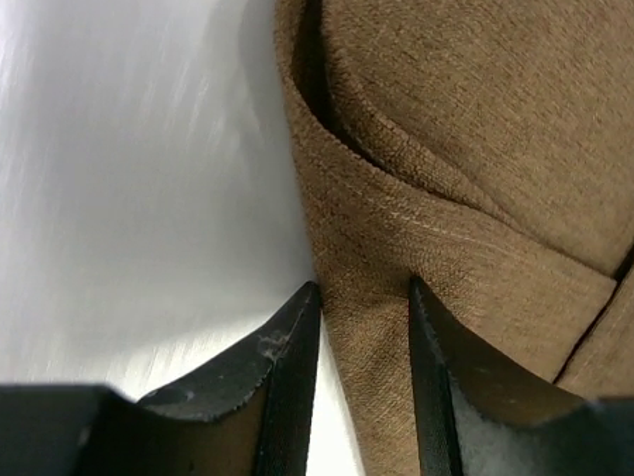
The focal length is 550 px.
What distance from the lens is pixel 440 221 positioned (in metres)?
0.15

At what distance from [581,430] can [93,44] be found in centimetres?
10.3

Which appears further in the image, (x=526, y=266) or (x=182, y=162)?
(x=526, y=266)

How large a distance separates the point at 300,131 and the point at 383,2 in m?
0.04

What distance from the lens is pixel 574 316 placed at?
0.663ft

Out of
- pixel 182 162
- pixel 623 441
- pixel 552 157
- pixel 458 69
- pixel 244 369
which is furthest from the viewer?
pixel 552 157

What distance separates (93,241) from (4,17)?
0.04 meters

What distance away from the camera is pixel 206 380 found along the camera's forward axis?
3.38 inches

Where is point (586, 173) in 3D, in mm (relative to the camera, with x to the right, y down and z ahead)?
(90, -21, 177)

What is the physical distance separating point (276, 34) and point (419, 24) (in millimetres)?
39

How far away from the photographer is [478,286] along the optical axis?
0.17 meters

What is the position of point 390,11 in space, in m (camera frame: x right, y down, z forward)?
(0.018, -0.054, 0.129)

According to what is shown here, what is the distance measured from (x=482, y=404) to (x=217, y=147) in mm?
81

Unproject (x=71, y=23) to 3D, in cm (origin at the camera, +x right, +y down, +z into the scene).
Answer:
(-4.4, -3.9, 10.1)

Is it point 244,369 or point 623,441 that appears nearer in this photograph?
point 623,441

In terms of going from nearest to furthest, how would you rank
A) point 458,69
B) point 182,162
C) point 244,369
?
point 244,369
point 182,162
point 458,69

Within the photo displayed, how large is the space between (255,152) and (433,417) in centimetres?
7.0

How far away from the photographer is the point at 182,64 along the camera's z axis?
4.42 inches

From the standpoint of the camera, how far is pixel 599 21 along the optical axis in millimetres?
156

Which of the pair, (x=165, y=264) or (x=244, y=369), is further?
(x=165, y=264)

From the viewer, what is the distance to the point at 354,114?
5.22 inches

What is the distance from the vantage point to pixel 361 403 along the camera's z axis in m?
0.17

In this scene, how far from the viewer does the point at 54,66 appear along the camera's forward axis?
0.339 feet
